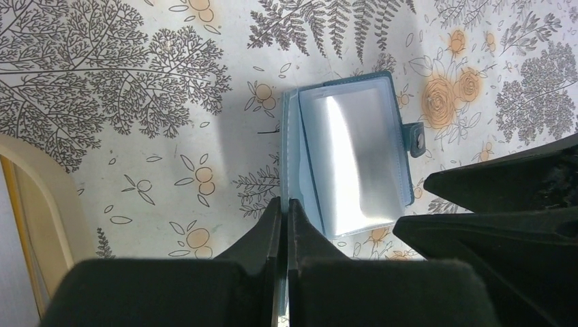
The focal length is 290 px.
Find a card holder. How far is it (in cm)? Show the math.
Location: (347, 141)
Endpoints: (350, 78), (355, 233)
Apparent size = √((355 - 350)² + (233 - 78)²) = 155 px
Physical size ≈ 10.1 cm
Distance from the camera = focal length · physical size / apparent size = 290 · 10.1 / 155 = 18.9 cm
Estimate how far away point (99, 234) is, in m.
0.147
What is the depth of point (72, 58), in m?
0.138
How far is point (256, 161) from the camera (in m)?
0.180
